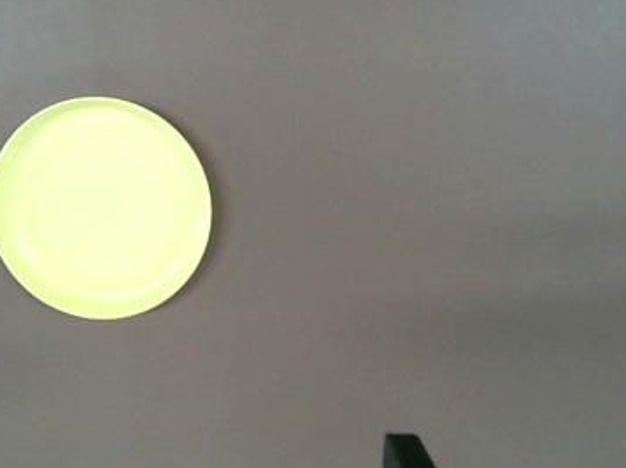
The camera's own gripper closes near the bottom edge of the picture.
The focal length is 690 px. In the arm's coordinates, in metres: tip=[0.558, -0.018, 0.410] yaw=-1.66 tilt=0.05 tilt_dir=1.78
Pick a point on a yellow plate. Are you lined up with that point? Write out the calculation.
Yellow plate: at (98, 200)
Spot straight below the gripper: (242, 209)
Error right in the picture ≈ -0.118 m
Error up in the picture ≈ 0.009 m
Picture right, in the arm's axes = (cos(yaw), sin(yaw)) = (cos(-1.66), sin(-1.66)) = (-0.089, -0.996)
Picture up, in the arm's axes = (-sin(yaw), cos(yaw)) = (0.996, -0.089)
Move = error right × picture right + error up × picture up = -0.118 × (-0.089, -0.996) + 0.009 × (0.996, -0.089) = (0.019, 0.117) m
Target = tip + move = (0.558, -0.018) + (0.019, 0.117) = (0.577, 0.099) m
Distance to move = √(0.019² + 0.117²) = 0.119 m
Lined up (within 0.02 m)? 0.119 ≥ 0.02, so no
